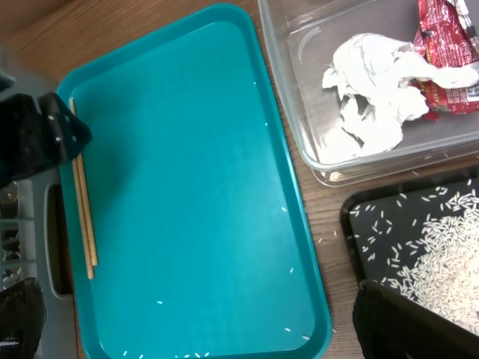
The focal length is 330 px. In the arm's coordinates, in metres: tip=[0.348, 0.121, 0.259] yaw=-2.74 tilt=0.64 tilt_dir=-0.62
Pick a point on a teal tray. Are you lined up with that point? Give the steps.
Teal tray: at (204, 289)
Where the gripper would land if it went straight down: (289, 236)
Error right in the image ≈ -0.096 m
Error up in the image ≈ -0.064 m
Image right, in the arm's axes = (cos(yaw), sin(yaw)) = (cos(-2.74), sin(-2.74)) = (-0.920, -0.391)
Image up, in the arm's axes = (-sin(yaw), cos(yaw)) = (0.391, -0.920)
Move = error right · image right + error up · image up = -0.096 · (-0.920, -0.391) + (-0.064) · (0.391, -0.920) = (0.063, 0.096) m
Goal = tip + move = (0.348, 0.121) + (0.063, 0.096) = (0.411, 0.217) m
Distance to move = √(0.063² + 0.096²) = 0.115 m
Lined up (within 0.02 m)? 0.115 ≥ 0.02, so no
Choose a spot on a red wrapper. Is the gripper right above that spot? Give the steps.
Red wrapper: at (445, 41)
Where the gripper would land if it went straight down: (289, 236)
Error right in the image ≈ 0.139 m
Error up in the image ≈ 0.174 m
Image right, in the arm's axes = (cos(yaw), sin(yaw)) = (cos(-2.74), sin(-2.74)) = (-0.920, -0.391)
Image up, in the arm's axes = (-sin(yaw), cos(yaw)) = (0.391, -0.920)
Move = error right · image right + error up · image up = 0.139 · (-0.920, -0.391) + 0.174 · (0.391, -0.920) = (-0.060, -0.214) m
Goal = tip + move = (0.348, 0.121) + (-0.060, -0.214) = (0.288, -0.093) m
Distance to move = √((-0.060)² + (-0.214)²) = 0.222 m
Lined up (within 0.02 m)? 0.222 ≥ 0.02, so no
